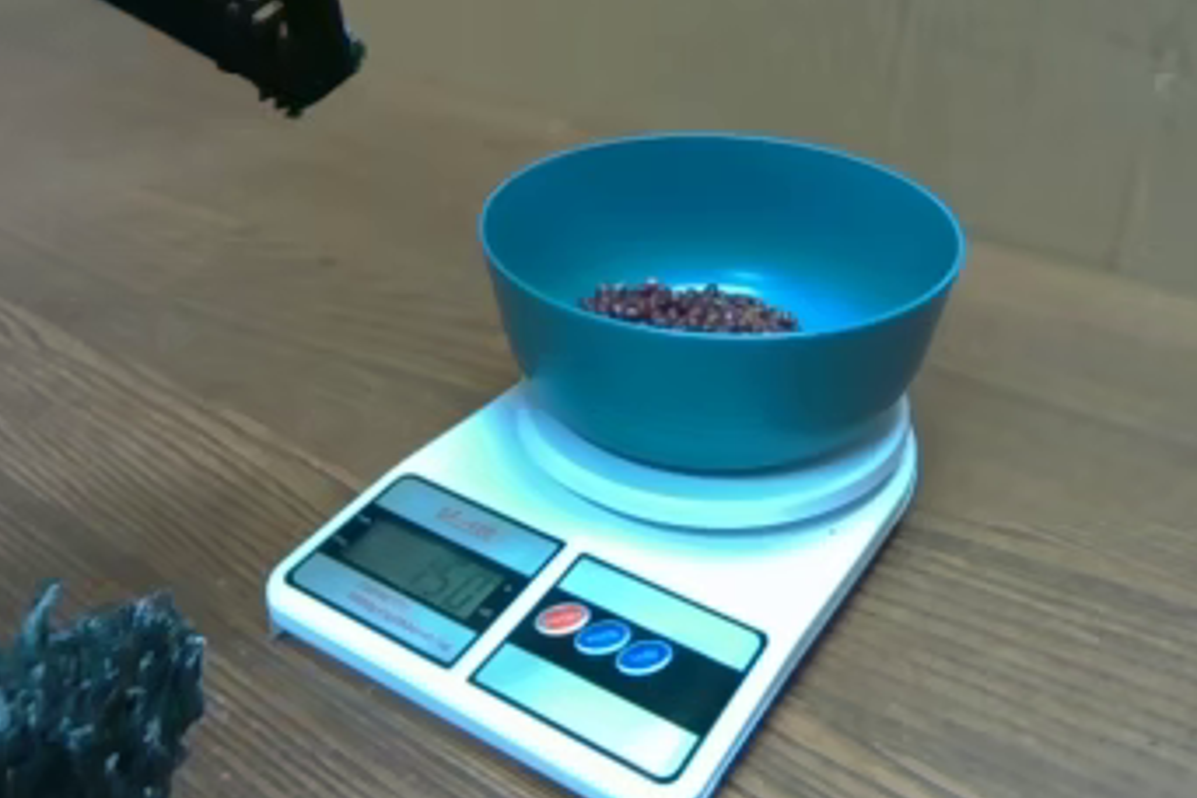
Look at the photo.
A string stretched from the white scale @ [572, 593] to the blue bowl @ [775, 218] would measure 18.7cm.
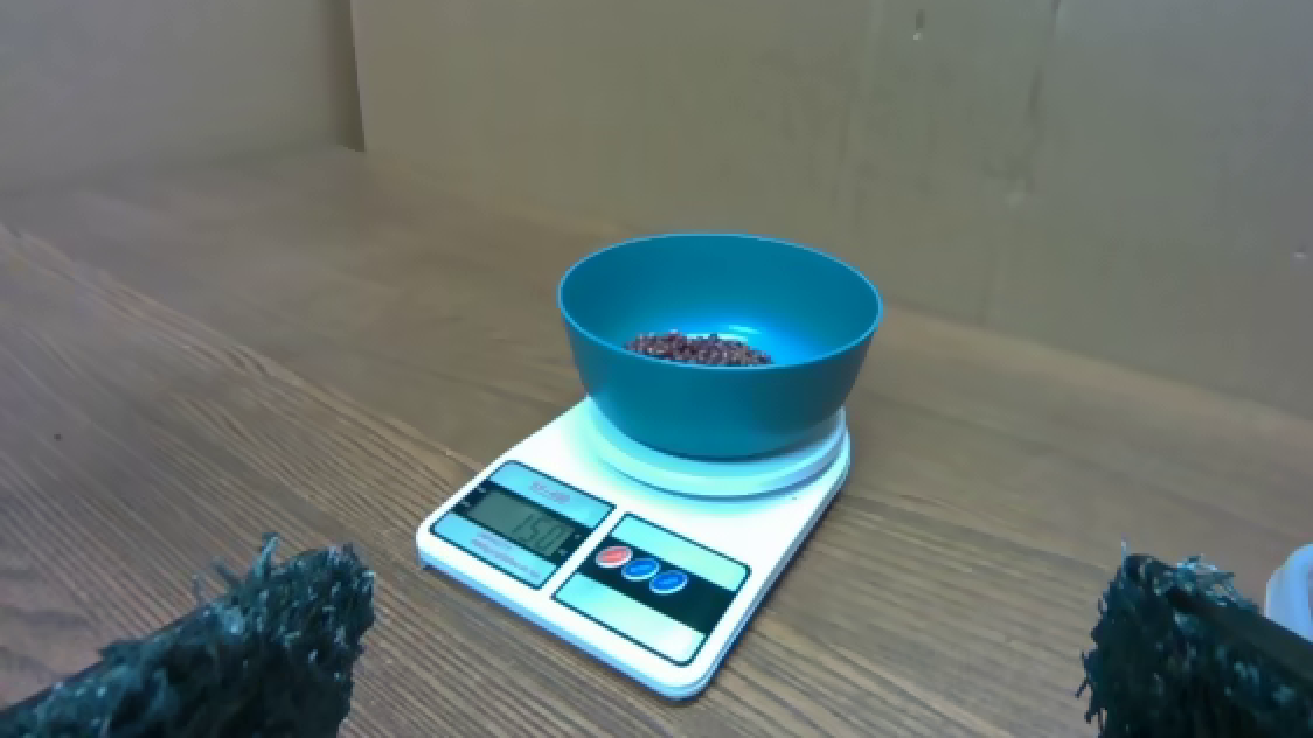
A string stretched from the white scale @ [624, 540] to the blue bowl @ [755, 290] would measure 18.6cm.
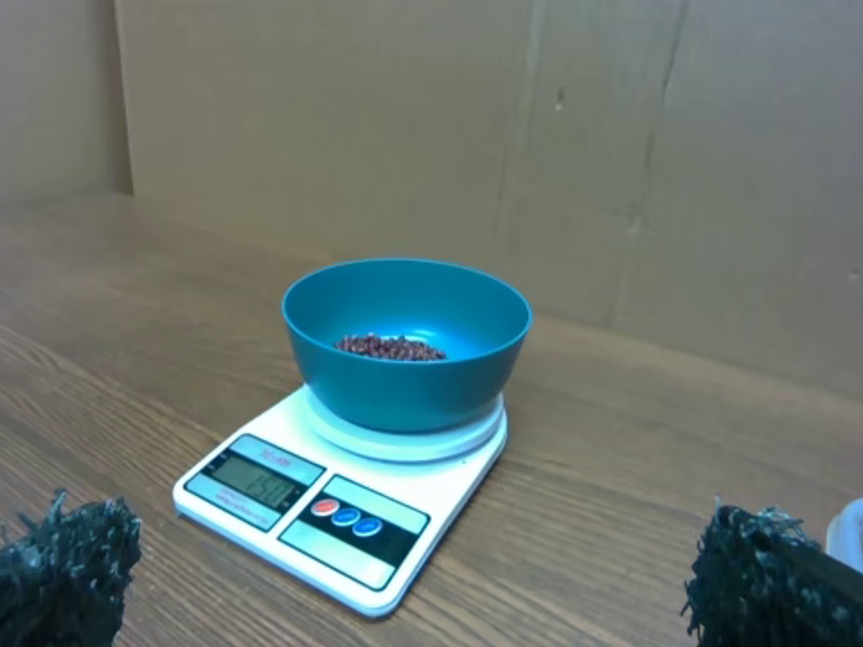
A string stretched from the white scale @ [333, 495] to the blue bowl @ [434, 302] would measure 18.6cm.
